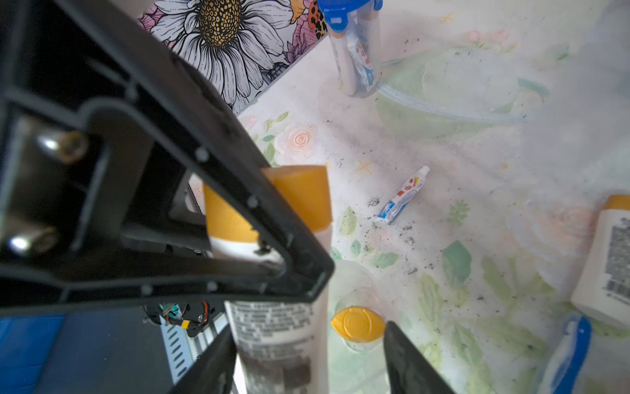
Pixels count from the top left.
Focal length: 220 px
Judging by the wrist camera, the tool tip reaches alignment with the bottle @ x=273, y=327 by moving up.
Relative to the end effector, the bottle @ x=273, y=327 falls on the left.
